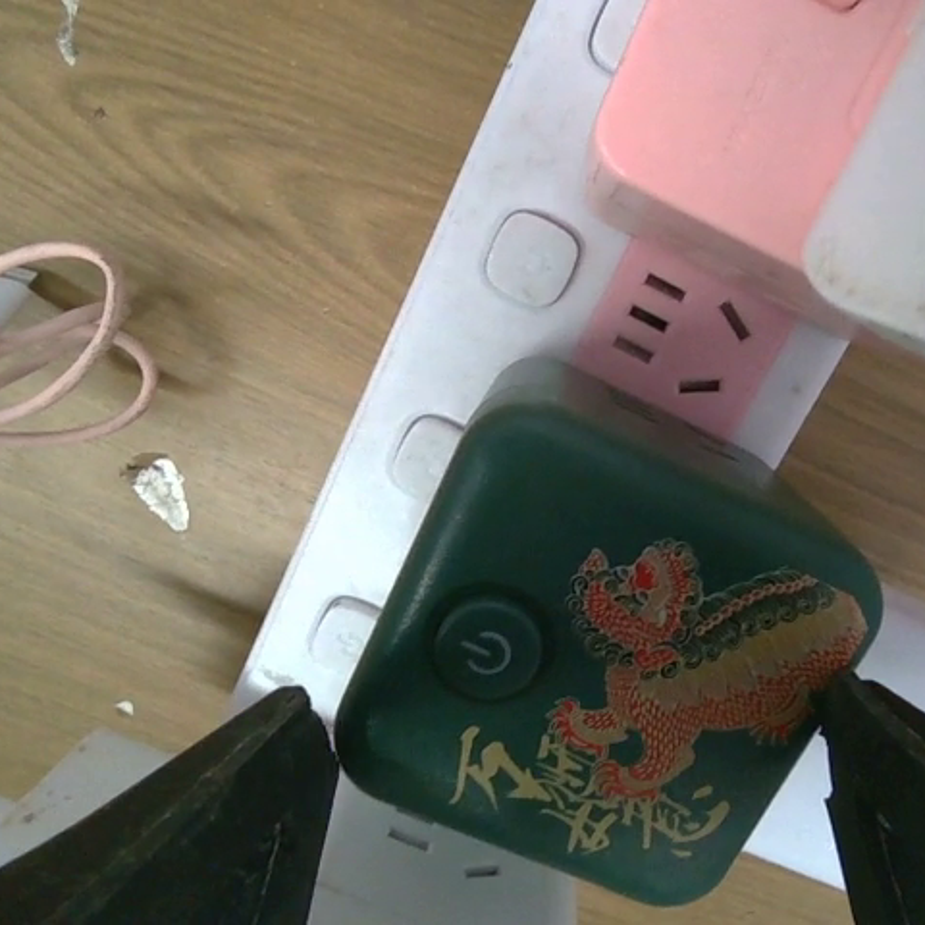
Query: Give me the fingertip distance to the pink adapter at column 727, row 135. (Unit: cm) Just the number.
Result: 7.0
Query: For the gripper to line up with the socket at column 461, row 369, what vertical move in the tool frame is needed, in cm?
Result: up: 2.6
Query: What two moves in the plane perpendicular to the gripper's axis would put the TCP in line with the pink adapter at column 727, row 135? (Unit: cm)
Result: right: 1.4 / up: 6.8
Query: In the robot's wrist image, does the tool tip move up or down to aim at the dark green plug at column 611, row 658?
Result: up
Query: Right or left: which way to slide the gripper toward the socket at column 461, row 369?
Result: left
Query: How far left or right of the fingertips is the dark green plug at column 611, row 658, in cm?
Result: right: 0.4
